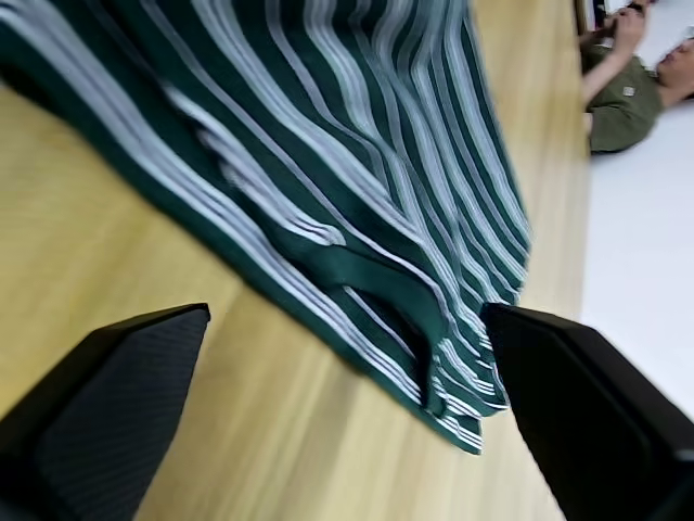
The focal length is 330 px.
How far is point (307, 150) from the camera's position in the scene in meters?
0.141

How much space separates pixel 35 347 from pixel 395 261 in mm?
142

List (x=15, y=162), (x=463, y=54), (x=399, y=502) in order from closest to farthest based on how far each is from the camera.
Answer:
(x=15, y=162), (x=399, y=502), (x=463, y=54)

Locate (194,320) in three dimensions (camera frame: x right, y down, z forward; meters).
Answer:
(-0.040, 0.010, 0.087)

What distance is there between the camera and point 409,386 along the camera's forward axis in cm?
20.3

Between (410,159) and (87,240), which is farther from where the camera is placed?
(410,159)

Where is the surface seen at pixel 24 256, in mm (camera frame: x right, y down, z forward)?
(-80, -6, 80)

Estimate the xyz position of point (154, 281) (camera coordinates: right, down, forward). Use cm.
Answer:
(-6.0, 0.0, 10.2)

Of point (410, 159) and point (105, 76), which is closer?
point (105, 76)

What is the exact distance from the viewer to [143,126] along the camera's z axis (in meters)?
0.100

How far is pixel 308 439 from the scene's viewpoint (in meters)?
0.144

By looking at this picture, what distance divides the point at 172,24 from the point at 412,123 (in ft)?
0.470

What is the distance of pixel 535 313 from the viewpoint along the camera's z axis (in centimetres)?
8.2

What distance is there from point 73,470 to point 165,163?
88 mm

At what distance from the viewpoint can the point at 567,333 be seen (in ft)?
0.216

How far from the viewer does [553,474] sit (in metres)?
0.068

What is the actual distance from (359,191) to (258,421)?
11.0 cm

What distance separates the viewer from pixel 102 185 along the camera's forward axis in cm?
9.3

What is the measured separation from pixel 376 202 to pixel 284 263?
2.35 inches

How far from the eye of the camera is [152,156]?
4.03 inches

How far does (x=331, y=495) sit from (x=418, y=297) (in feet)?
0.353

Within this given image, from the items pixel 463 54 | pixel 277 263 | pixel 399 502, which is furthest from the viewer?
pixel 463 54

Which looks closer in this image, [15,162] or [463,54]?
[15,162]
